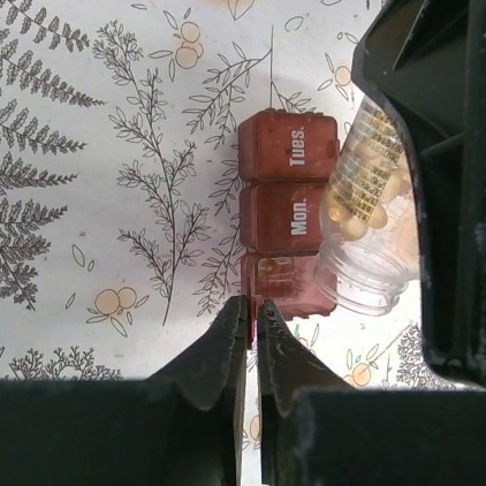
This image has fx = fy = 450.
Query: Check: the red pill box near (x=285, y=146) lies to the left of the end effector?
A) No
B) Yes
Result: A)
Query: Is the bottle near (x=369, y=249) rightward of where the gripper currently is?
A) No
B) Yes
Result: B)
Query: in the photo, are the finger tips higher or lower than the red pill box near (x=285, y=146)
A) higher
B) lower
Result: B)
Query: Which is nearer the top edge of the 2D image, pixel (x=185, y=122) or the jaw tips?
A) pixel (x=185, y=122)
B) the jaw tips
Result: A)
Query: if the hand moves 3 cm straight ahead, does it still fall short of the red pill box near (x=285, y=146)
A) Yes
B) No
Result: A)
